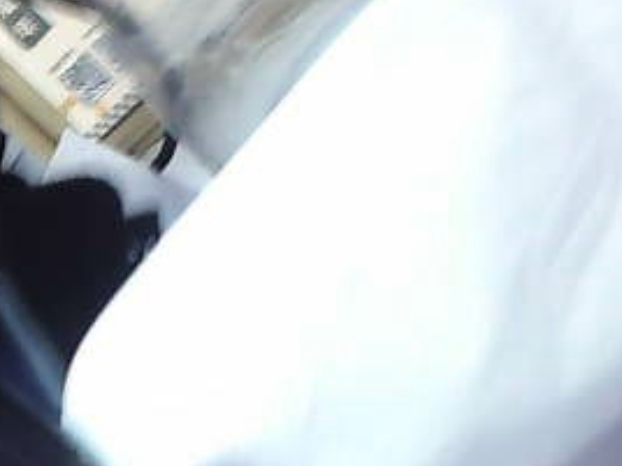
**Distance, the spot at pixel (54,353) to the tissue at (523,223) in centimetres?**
7.4

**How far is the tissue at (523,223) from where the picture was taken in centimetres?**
13.1

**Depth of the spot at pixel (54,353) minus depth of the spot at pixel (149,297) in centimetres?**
2.8

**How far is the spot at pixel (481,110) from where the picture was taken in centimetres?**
13.0

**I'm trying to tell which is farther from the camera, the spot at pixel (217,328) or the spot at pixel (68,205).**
spot at pixel (68,205)

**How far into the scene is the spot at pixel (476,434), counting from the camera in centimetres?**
13.2

